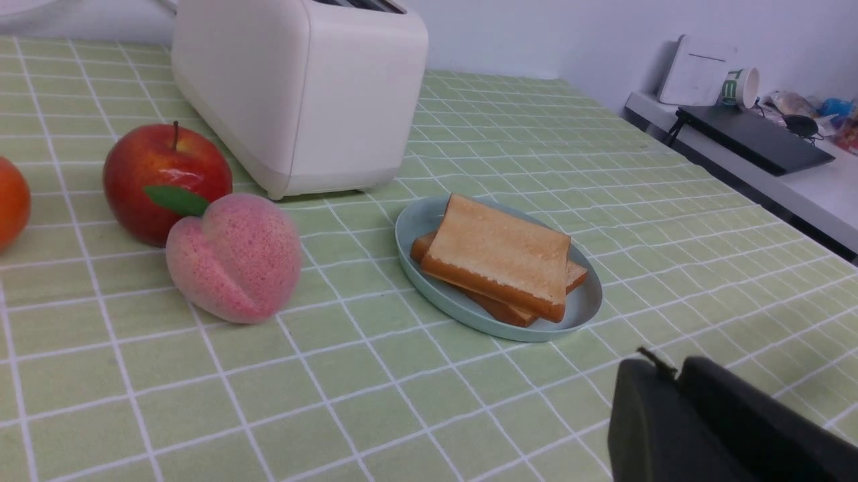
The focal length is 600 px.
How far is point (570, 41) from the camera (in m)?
1.072
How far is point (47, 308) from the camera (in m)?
0.348
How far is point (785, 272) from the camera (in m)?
0.732
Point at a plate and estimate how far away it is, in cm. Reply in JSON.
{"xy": [415, 228], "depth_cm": 53.6}
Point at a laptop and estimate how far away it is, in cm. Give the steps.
Location: (758, 137)
Endpoints: (696, 106), (808, 167)
Size in pixels = √((808 − 696)² + (167 − 106)²) = 128 px
Physical size ≈ 24.5 cm
Depth = focal length × physical size / size in pixels = 600 × 24.5 / 128 = 114.8 cm
